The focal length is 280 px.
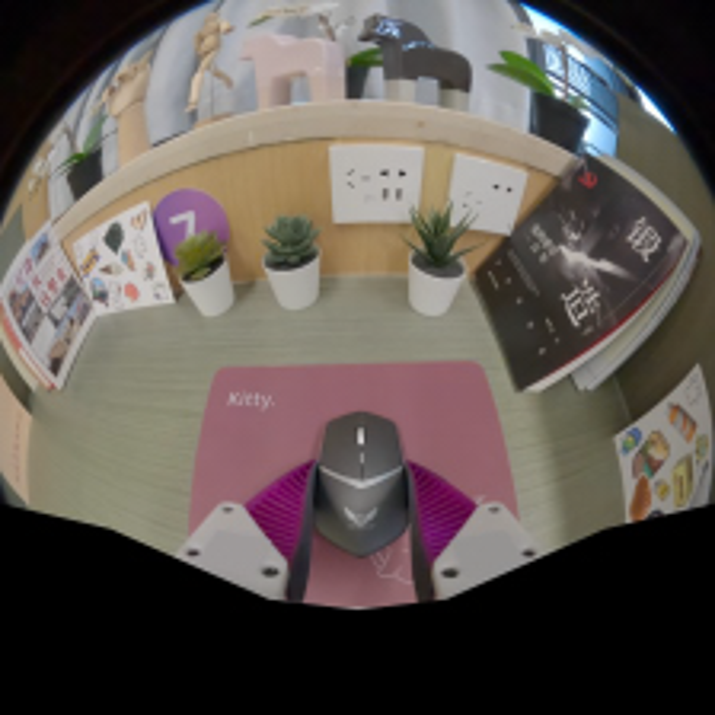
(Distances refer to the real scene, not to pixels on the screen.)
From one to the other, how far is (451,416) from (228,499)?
195mm

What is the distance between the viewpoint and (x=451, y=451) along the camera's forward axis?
0.20 m

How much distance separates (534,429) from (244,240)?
363mm

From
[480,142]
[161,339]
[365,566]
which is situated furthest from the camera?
[161,339]

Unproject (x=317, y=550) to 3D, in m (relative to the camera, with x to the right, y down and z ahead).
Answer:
(-0.029, 0.137, 0.161)

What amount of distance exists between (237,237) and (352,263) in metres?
0.14

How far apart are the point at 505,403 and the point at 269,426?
0.21m

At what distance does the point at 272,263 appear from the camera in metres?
0.26

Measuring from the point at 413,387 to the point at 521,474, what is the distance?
12.6 centimetres

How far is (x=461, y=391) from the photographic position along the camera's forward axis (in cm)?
23.8

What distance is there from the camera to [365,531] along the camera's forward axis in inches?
4.95

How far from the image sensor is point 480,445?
0.21 meters

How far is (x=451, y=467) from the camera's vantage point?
0.648 ft

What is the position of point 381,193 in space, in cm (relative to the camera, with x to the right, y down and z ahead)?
(2.4, -16.6, 24.8)

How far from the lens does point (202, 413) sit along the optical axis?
0.23 meters

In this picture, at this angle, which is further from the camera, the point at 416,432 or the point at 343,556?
the point at 416,432

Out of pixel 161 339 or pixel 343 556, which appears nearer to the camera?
pixel 343 556

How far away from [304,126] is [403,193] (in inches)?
4.84

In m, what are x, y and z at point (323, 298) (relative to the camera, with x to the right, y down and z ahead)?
(-0.039, -0.066, 0.311)

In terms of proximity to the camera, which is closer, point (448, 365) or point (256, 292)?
point (448, 365)

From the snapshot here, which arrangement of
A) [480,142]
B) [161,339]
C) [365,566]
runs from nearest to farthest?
[365,566] < [480,142] < [161,339]

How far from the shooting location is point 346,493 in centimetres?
13.2

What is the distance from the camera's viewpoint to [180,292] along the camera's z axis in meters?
0.32
